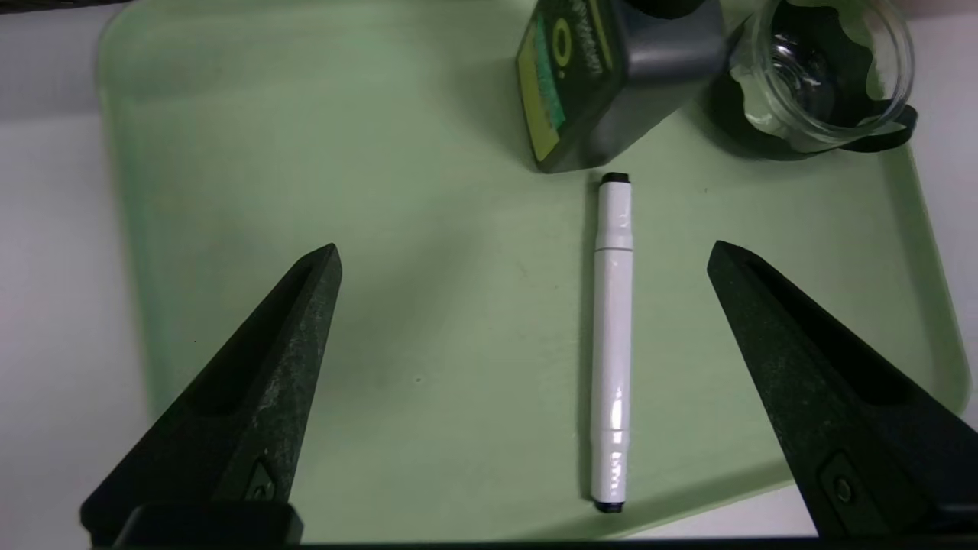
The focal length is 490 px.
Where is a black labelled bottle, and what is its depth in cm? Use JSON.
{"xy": [603, 77], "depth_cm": 15.3}
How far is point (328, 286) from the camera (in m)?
0.113
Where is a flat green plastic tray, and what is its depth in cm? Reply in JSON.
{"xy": [305, 192], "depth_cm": 21.8}
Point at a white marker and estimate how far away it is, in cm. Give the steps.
Position in the image: (613, 344)
Opposite edges: (608, 511), (615, 173)
Size in pixels = sqrt((615 - 608)**2 + (511 - 173)**2) = 338 px
Real size ~ 15.0 cm
Distance from the camera = focal length * real size / size in pixels = 490 * 15.0 / 338 = 21.7 cm
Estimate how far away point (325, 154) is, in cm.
22.1
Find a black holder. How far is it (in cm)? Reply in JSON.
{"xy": [829, 72], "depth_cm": 24.3}
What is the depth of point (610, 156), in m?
0.224
